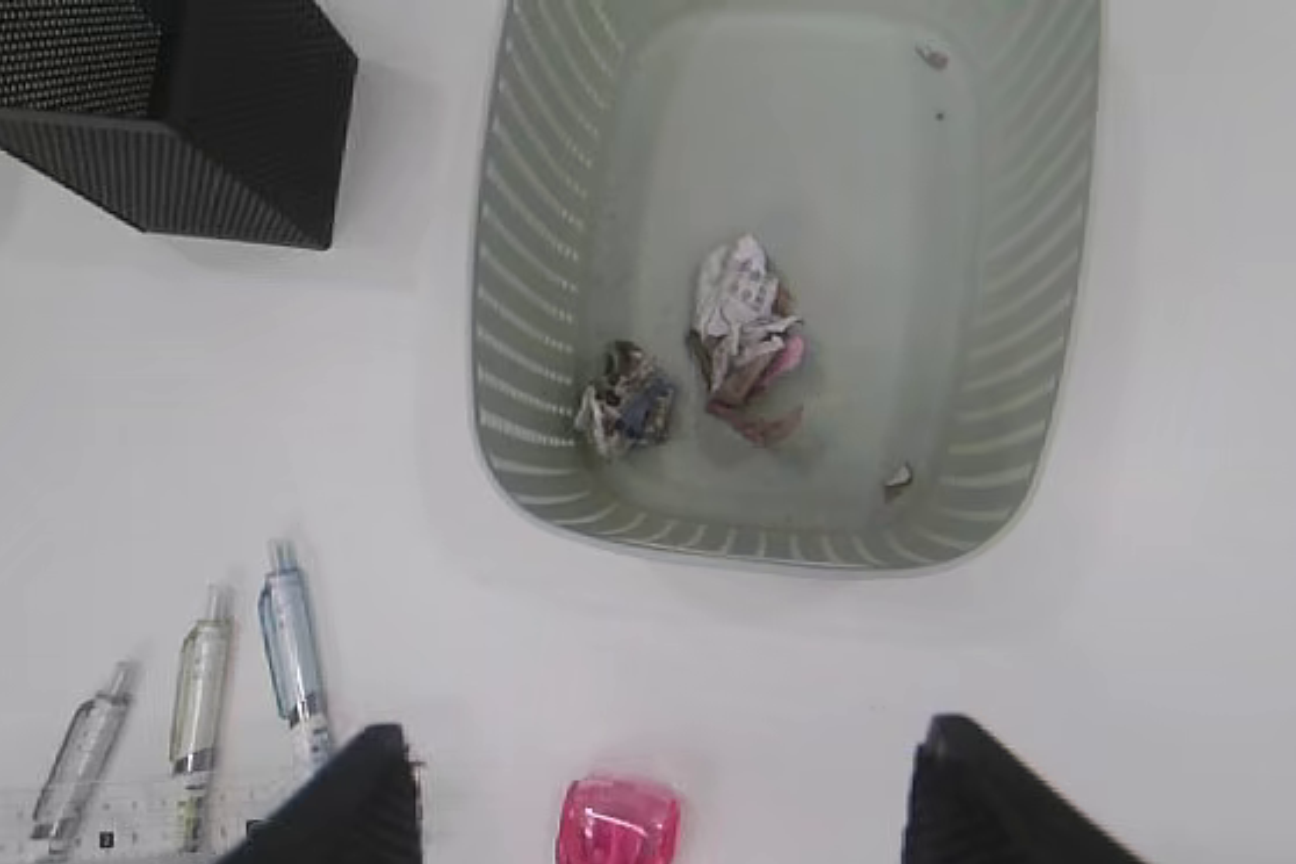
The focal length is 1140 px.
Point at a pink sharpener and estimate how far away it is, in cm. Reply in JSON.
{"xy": [618, 823], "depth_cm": 35.9}
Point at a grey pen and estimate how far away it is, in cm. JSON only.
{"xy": [96, 725], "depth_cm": 38.7}
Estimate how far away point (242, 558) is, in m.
0.395
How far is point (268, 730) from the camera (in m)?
0.389
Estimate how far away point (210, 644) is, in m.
0.388
